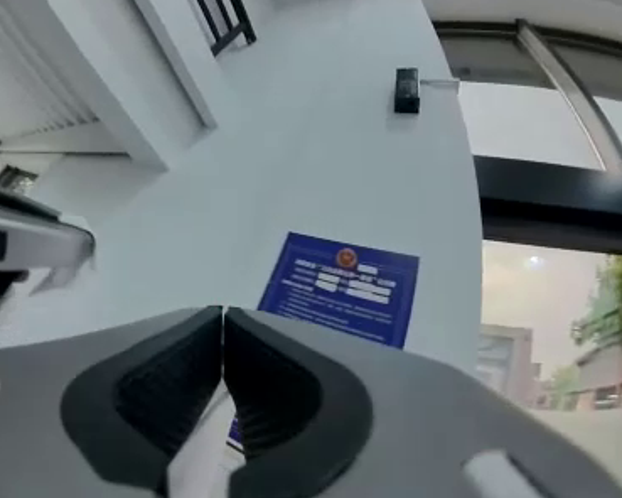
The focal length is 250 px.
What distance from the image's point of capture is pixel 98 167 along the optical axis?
1.006m

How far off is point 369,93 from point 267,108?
1.366 feet

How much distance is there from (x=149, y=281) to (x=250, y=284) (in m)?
0.312

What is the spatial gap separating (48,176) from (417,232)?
2200 millimetres

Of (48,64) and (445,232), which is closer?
(445,232)

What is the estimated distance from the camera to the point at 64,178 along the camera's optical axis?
1054 millimetres

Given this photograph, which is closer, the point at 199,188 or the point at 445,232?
the point at 445,232

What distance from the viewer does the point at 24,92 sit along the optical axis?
0.921 metres

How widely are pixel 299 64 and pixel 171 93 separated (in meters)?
0.674

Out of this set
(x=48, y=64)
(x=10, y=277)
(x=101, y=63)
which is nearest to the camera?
(x=10, y=277)

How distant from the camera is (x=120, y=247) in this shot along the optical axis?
2.336 ft

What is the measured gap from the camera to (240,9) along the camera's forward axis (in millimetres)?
1199

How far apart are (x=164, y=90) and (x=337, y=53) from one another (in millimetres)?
876

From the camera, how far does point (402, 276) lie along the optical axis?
1.788 ft

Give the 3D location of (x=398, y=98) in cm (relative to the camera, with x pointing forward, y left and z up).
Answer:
(72.5, -30.0, 44.6)

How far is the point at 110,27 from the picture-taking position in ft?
1.450

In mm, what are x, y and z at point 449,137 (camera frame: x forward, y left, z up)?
(691, -416, 295)

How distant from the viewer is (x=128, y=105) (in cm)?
61.9

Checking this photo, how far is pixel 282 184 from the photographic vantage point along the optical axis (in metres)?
0.719

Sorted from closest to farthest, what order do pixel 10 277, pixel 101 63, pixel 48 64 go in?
pixel 10 277 → pixel 101 63 → pixel 48 64

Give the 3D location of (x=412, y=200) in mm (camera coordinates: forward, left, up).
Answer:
(624, -248, 109)

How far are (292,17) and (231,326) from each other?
7.647 feet

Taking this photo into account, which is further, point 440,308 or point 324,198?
point 324,198
